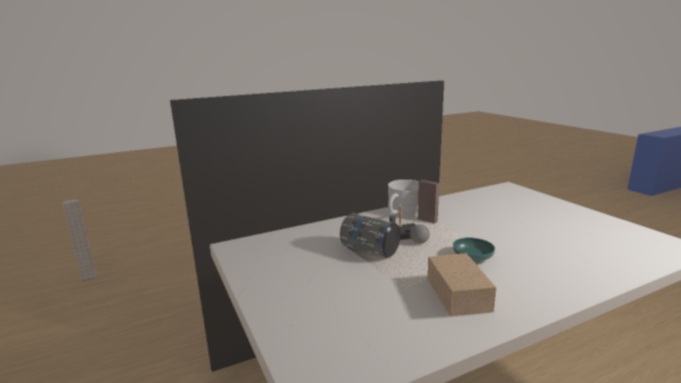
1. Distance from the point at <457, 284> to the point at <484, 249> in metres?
0.23
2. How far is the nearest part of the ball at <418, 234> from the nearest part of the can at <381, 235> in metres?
0.04
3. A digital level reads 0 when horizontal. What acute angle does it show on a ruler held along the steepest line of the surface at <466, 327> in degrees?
0
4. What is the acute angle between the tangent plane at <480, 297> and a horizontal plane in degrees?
90
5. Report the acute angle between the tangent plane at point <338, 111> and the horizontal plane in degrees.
90
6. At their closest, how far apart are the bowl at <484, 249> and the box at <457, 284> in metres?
0.04
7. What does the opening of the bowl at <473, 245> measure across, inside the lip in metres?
0.08
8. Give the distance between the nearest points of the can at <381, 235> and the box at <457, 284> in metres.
0.10
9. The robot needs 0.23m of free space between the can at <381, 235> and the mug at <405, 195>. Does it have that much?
No
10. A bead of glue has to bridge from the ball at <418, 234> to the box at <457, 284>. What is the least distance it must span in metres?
0.13
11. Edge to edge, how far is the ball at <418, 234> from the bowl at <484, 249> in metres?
0.06
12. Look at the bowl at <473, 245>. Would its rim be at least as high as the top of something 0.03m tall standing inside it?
No
